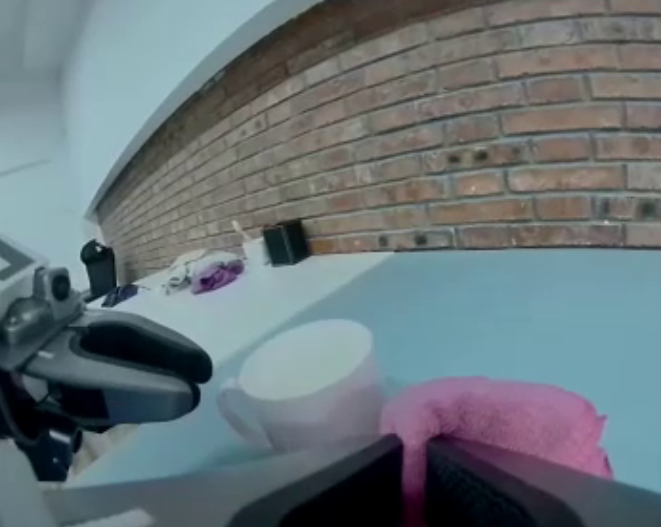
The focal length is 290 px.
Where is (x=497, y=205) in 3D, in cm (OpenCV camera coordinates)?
(34.1, -13.2, 53.7)

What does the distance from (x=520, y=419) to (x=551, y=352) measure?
195mm

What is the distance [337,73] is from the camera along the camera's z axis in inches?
27.39

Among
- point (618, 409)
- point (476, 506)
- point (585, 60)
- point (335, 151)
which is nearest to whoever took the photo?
point (476, 506)

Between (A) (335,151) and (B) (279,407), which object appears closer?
(B) (279,407)

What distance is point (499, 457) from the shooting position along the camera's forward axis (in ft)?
0.22

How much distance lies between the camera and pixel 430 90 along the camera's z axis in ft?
1.84

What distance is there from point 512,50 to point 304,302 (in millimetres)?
629

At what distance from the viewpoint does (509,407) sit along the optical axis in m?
0.08

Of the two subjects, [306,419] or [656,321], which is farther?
[656,321]

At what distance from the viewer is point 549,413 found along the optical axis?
0.08 meters

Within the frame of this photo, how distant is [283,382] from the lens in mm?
149

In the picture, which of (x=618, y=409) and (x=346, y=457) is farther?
(x=618, y=409)

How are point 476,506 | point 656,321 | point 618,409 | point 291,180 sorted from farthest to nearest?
point 291,180 → point 656,321 → point 618,409 → point 476,506

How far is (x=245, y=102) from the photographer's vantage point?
0.94 meters

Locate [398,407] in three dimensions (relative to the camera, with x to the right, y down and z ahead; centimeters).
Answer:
(2.3, 5.4, 9.8)

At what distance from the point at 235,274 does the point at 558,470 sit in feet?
3.00

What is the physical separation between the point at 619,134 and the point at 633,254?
0.763 ft

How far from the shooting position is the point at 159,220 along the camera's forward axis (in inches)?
66.69

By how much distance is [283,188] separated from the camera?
0.93 metres

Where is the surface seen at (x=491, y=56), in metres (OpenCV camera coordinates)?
(0.287, -0.427, 0.459)

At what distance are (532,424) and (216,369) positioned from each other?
1.245 feet

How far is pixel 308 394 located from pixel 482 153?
1.926 feet
